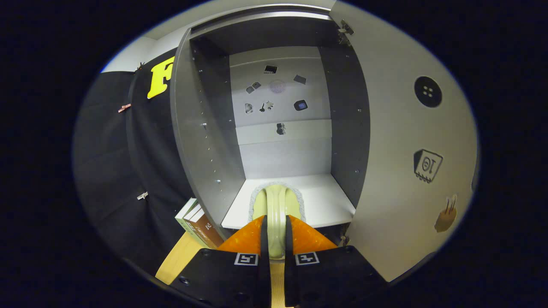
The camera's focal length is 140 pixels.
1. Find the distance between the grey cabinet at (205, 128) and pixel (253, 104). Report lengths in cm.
~24.9 centimetres
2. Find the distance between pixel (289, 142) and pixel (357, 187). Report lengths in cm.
~29.9 centimetres
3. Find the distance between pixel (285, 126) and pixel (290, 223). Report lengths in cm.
~42.2 centimetres
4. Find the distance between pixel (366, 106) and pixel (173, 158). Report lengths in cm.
~85.5 centimetres
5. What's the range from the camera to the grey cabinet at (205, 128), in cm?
~28.4 centimetres
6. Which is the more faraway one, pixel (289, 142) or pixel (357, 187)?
Pixel (289, 142)
